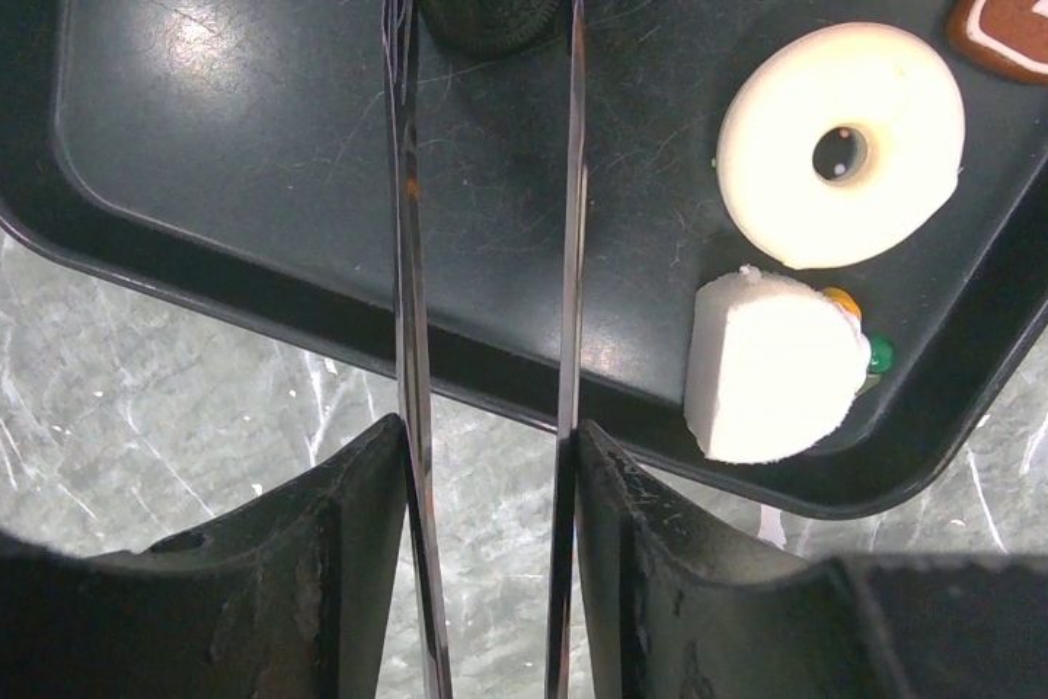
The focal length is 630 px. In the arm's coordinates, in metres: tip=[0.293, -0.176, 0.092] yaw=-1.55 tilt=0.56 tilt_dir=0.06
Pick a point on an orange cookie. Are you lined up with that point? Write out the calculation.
Orange cookie: pixel (1038, 40)
Where the gripper would land: (507, 326)
Offset right in the image: about 0.156 m
Offset up in the image: about 0.095 m
Image right, in the arm's axes = (cos(yaw), sin(yaw)) = (cos(-1.55), sin(-1.55)) = (0.021, -1.000)
Image up, in the arm's axes = (-sin(yaw), cos(yaw)) = (1.000, 0.021)
Move = offset right * image right + offset up * image up = 0.156 * (0.021, -1.000) + 0.095 * (1.000, 0.021) = (0.098, -0.154) m
Goal = tip + move = (0.293, -0.176) + (0.098, -0.154) = (0.391, -0.330) m
Length of the move = sqrt(0.098^2 + (-0.154)^2) = 0.183 m
Lined up (within 0.02 m)? 0.183 >= 0.02, so no
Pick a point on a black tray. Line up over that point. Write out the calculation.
Black tray: pixel (169, 127)
Where the gripper would land: (507, 326)
Offset right in the image: about -0.114 m
Offset up in the image: about 0.068 m
Image right, in the arm's axes = (cos(yaw), sin(yaw)) = (cos(-1.55), sin(-1.55)) = (0.021, -1.000)
Image up, in the arm's axes = (-sin(yaw), cos(yaw)) = (1.000, 0.021)
Move = offset right * image right + offset up * image up = -0.114 * (0.021, -1.000) + 0.068 * (1.000, 0.021) = (0.066, 0.115) m
Goal = tip + move = (0.293, -0.176) + (0.066, 0.115) = (0.359, -0.061) m
Length of the move = sqrt(0.066^2 + 0.115^2) = 0.133 m
Lined up before the move (within 0.02 m)? 0.133 >= 0.02, so no
